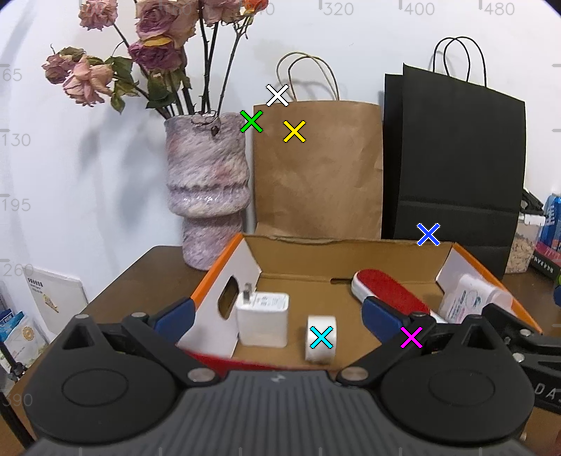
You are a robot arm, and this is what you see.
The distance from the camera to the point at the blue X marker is 34.5 centimetres.
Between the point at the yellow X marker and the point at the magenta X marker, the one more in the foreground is the point at the magenta X marker.
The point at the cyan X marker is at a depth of 21.9 centimetres.
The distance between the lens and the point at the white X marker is 40.7 centimetres.
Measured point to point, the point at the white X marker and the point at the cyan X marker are 38.3 centimetres apart.
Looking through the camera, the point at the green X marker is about 42.2 centimetres away.
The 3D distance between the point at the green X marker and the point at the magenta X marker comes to 42.7 centimetres.
